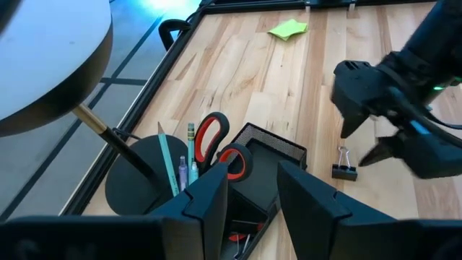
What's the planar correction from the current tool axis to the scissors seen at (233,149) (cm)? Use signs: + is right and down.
-1.0, 3.4
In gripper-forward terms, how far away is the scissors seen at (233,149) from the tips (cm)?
10.4
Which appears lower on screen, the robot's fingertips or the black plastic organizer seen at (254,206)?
The black plastic organizer seen at (254,206)
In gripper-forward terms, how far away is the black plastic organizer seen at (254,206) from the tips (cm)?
18.0
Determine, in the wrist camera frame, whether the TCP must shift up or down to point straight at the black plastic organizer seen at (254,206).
down
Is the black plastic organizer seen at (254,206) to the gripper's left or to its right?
right
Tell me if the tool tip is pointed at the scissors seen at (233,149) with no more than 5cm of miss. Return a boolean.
True
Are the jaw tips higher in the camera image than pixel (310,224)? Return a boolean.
True
